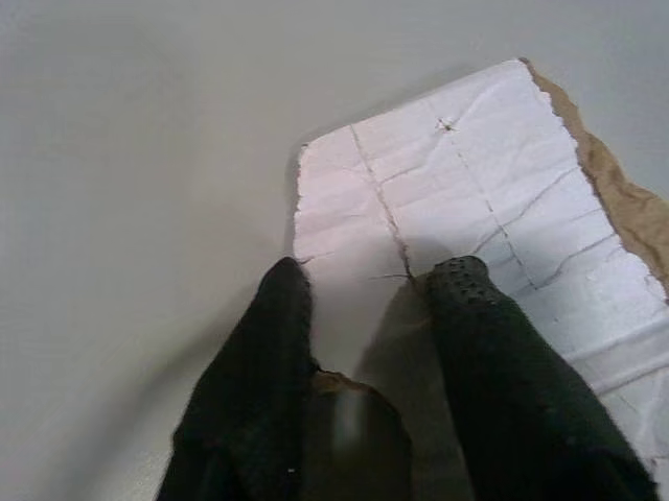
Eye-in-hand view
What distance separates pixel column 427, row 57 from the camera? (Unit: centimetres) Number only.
13.8
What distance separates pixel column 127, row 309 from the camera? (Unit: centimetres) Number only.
10.8
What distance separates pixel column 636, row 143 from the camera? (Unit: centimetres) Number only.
11.9
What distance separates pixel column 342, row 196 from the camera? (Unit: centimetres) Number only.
11.2
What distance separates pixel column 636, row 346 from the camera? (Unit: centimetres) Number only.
8.9
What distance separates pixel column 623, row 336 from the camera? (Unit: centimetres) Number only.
9.0
